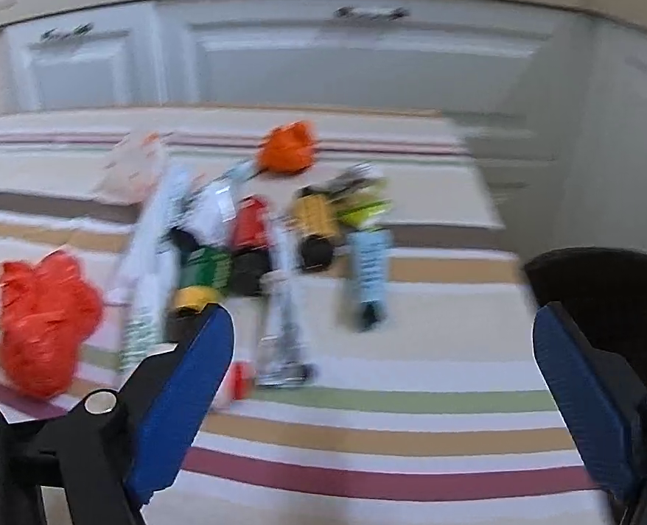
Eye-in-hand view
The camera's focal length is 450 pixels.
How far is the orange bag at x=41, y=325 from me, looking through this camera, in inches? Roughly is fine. 7 in
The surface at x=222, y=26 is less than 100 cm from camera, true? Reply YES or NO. YES
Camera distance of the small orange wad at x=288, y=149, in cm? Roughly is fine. 34 cm
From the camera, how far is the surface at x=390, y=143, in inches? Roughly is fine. 16 in
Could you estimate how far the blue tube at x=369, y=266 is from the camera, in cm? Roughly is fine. 24 cm
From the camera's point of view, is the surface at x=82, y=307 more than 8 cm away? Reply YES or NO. YES
